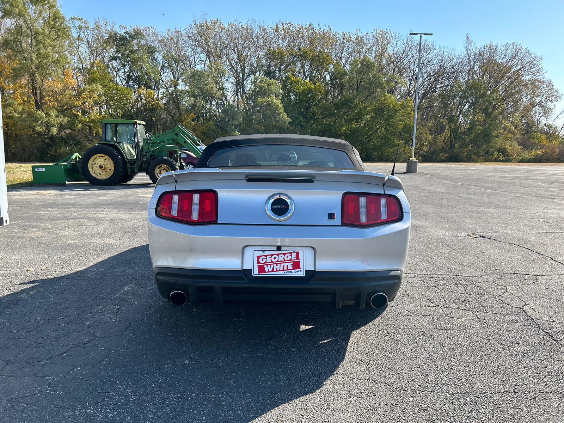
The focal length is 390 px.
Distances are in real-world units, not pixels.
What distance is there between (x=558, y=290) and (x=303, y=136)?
300 centimetres

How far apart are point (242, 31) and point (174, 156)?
3203 cm

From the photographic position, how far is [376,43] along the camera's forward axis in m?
46.0

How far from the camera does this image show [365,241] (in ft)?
8.41

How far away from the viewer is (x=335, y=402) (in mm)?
2154

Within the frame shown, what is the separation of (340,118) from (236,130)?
497 inches

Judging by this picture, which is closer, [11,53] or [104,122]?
[104,122]

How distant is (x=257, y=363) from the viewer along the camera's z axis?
8.34ft

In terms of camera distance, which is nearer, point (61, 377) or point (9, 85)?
point (61, 377)

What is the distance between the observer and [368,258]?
8.50ft

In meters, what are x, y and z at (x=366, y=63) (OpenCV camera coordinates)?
(9.21, -16.06, 42.59)

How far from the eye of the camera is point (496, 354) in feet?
8.78

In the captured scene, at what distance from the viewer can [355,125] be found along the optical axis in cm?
4422

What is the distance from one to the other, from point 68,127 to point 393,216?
120ft

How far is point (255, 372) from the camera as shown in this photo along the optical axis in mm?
2430

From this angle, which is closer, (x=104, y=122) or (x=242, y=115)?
(x=104, y=122)

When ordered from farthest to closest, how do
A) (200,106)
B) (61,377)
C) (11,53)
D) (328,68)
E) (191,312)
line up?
(328,68) → (200,106) → (11,53) → (191,312) → (61,377)

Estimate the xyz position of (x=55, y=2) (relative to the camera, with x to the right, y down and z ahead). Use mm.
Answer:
(-17763, -16409, 30766)

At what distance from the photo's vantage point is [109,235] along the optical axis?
6.13 meters

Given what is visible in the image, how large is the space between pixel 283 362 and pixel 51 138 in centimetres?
3695

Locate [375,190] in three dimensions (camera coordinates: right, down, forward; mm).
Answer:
(638, -141, 2686)

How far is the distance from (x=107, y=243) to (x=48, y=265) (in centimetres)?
108

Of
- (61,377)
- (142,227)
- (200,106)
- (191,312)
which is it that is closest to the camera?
(61,377)
